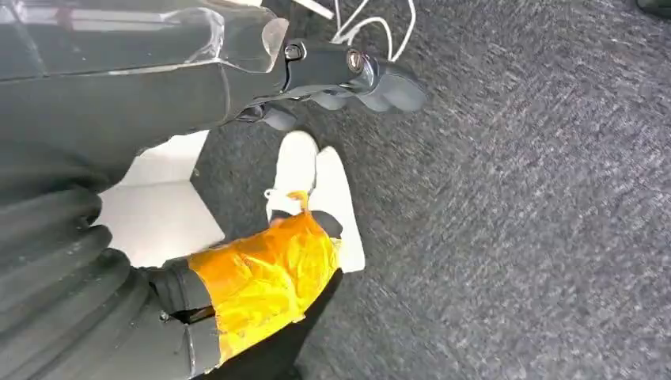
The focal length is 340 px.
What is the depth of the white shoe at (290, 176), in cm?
79.3
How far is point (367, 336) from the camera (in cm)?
74.9
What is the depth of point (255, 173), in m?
0.940
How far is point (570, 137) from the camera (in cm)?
52.3
